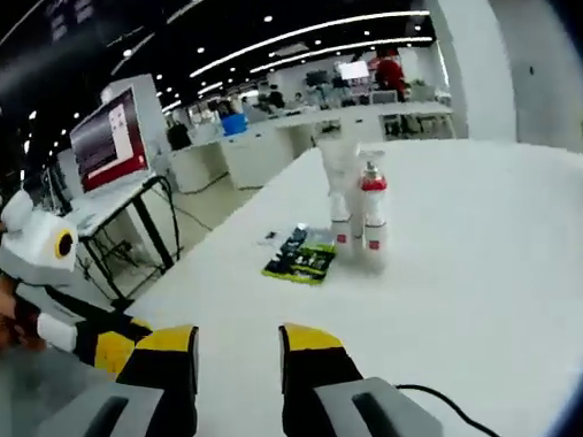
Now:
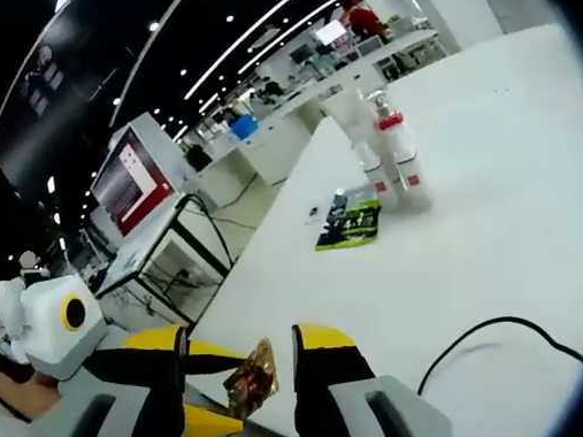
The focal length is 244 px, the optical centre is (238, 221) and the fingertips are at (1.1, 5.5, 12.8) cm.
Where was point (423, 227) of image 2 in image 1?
[369, 287]
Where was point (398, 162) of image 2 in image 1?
[366, 224]
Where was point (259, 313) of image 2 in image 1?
[191, 314]
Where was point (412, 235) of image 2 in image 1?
[356, 290]
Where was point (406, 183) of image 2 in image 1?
[366, 244]
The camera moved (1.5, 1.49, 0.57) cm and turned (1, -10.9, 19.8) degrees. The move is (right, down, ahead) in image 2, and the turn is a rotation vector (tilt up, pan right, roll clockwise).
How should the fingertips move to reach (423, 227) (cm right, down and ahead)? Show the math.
Match in image 1: (369, 287)
Lens distortion: too large to triangulate
Estimated depth ≈ 24.4 cm
Right of the camera ≈ 23.6 cm
Down from the camera ≈ 0.7 cm
From the fingertips = (right, down, depth) − fingertips = (23.6, 0.7, 24.4) − (1.1, 5.5, 12.8) = (22.5, -4.8, 11.6) cm
Would the fingertips close on that exact spot? no
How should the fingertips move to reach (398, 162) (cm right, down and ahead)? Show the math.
Match in image 1: (366, 224)
Lens distortion: too large to triangulate
Estimated depth ≈ 24.9 cm
Right of the camera ≈ 19.9 cm
Down from the camera ≈ -7.3 cm
From the fingertips = (right, down, depth) − fingertips = (19.9, -7.3, 24.9) − (1.1, 5.5, 12.8) = (18.8, -12.8, 12.1) cm
Would the fingertips close on that exact spot? no
